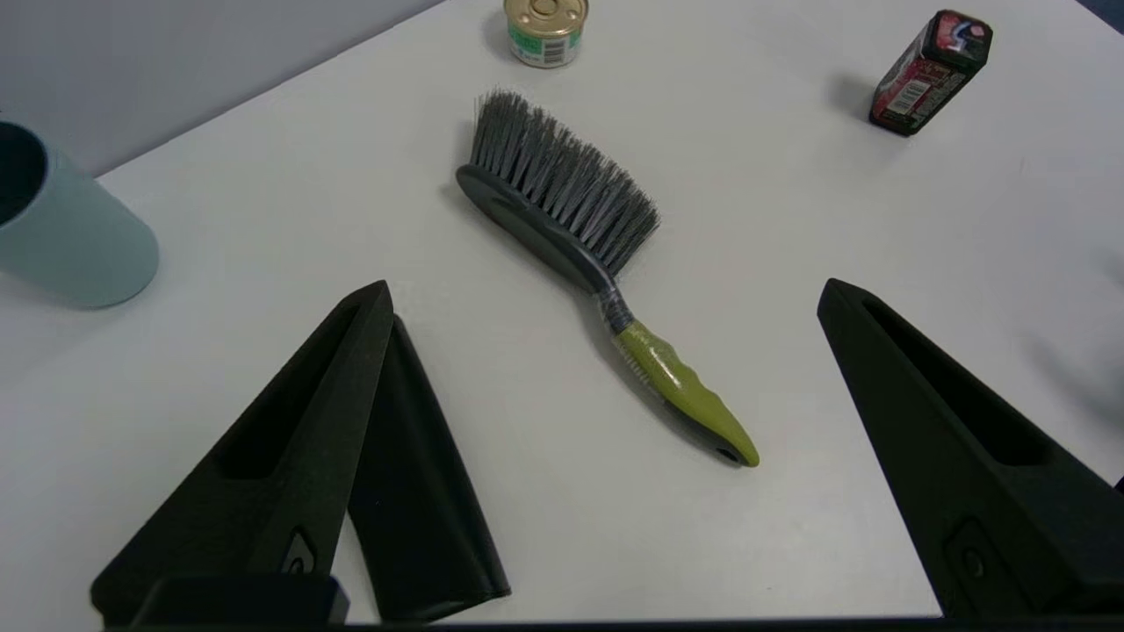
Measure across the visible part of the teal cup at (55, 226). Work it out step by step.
Physical size ≈ 6.8 cm
Endpoints: (14, 276), (94, 179)
Size in pixels = √((94 − 14)² + (276 − 179)²) = 126 px
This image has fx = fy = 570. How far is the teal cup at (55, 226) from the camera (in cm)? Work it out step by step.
Depth = focal length × physical size / size in pixels = 570 × 6.8 / 126 = 30.8 cm
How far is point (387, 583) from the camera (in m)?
0.30
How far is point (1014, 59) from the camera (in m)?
0.49
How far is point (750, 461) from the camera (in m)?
0.34
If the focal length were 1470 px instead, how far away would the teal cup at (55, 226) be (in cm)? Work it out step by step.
Depth = focal length × physical size / size in pixels = 1470 × 6.8 / 126 = 79.3 cm
